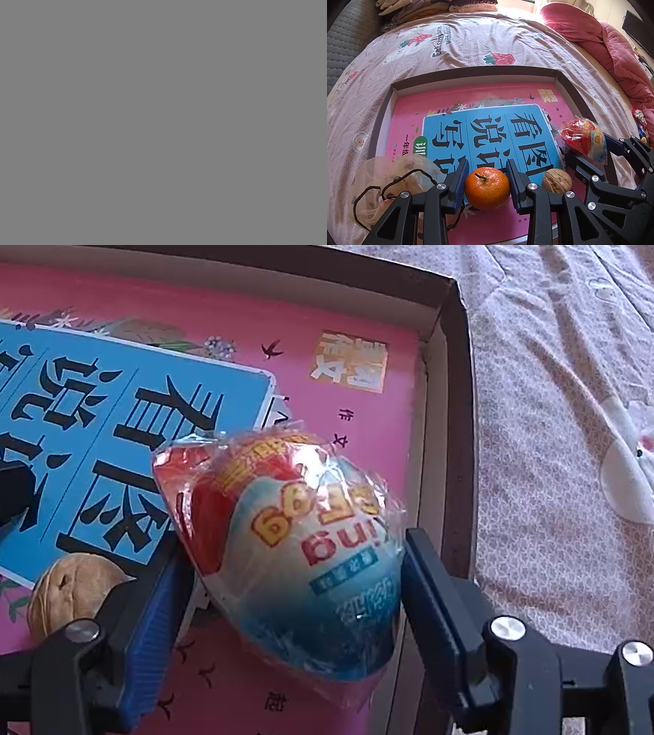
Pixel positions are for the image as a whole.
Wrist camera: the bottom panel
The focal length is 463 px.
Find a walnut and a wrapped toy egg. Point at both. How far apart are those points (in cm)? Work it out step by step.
Walnut: at (72, 592), depth: about 10.5 cm
Wrapped toy egg: at (301, 551), depth: about 9.3 cm
Gap across the image: about 6.2 cm
Depth gap = 10.5 - 9.3 = 1.2 cm
Total distance = sqrt(gap across the image^2 + depth gap^2) = sqrt(6.2^2 + 1.2^2) = 6.3 cm
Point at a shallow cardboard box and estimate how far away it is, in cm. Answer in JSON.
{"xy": [459, 378], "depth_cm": 17.0}
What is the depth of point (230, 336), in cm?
20.6
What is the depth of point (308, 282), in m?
0.217
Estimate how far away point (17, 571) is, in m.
0.131
